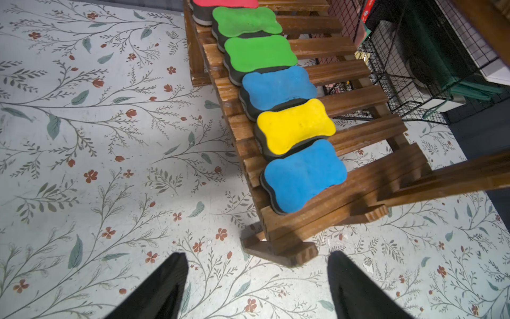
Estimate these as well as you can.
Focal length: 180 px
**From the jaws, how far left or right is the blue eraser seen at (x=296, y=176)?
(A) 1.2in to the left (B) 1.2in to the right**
(B) 1.2in to the right

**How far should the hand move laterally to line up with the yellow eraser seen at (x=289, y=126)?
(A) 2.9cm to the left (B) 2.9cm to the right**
(B) 2.9cm to the right

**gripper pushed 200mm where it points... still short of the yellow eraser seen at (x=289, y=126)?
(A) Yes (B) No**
(B) No

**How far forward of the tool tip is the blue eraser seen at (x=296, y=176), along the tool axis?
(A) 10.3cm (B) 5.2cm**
(B) 5.2cm

